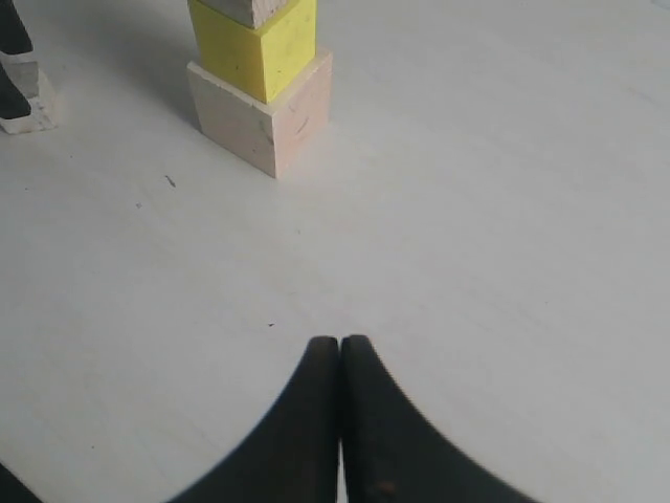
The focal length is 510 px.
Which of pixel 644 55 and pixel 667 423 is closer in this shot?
pixel 667 423

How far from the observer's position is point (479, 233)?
42.0 centimetres

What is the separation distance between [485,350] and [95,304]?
0.928 feet

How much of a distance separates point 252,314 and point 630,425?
0.272m

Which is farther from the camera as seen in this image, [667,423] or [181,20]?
[181,20]

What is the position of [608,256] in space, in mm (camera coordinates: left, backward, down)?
(-220, -417, 20)

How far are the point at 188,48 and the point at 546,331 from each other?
0.402m

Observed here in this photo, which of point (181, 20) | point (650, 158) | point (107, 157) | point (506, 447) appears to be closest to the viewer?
point (506, 447)

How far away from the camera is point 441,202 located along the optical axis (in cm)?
43.2

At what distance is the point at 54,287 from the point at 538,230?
376mm

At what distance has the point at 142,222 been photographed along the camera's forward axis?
408 mm

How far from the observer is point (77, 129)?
44.6 centimetres

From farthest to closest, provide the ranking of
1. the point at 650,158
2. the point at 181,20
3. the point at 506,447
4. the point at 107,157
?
the point at 181,20 > the point at 650,158 > the point at 107,157 > the point at 506,447

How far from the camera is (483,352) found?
373 millimetres

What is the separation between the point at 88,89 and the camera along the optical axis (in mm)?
466

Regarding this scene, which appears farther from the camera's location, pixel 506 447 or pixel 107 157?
pixel 107 157

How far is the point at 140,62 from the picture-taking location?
485mm

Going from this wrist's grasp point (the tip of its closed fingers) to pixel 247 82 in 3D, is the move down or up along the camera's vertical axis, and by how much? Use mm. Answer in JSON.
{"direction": "up", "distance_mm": 137}

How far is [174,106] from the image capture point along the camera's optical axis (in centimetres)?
46.3

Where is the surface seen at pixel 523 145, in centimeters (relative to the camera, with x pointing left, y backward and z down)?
(-17.1, -46.6, -7.8)

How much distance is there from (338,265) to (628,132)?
303mm

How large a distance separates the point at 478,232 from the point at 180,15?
1.175 ft

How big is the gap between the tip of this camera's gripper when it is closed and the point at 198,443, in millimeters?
255

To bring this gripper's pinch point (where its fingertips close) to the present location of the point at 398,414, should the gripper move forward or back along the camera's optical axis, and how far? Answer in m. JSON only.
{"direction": "back", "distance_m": 0.037}

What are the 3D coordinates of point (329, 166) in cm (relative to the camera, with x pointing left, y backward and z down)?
(0.4, -44.3, -5.6)

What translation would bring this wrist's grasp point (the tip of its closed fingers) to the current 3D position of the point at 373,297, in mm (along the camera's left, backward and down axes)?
(-28, -269, 16)

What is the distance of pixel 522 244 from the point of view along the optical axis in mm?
418
